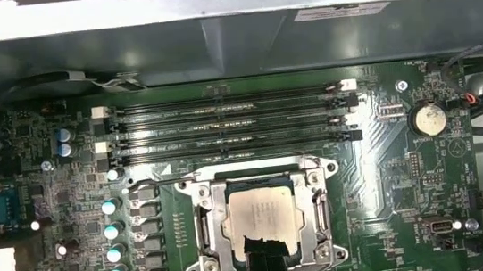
If this photo is mirrored horizontally, which side of the cpu will the round silver coin battery located at (428,117) be on, left or right?
A. right
B. left
B
If a pointer landed on the cpu when it was meant for the round silver coin battery located at (428,117), which direction would correct it, left or right?
A. left
B. right
B
